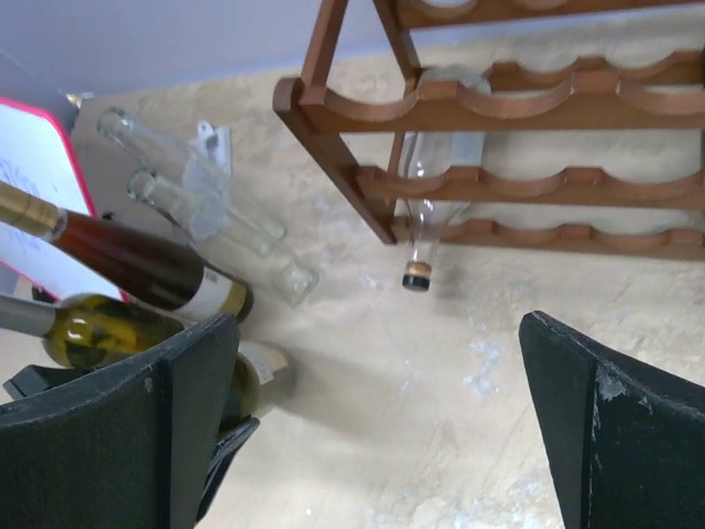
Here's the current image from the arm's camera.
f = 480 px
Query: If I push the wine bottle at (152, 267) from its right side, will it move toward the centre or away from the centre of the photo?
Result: away from the centre
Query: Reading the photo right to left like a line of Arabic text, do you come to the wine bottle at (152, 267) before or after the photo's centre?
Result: after
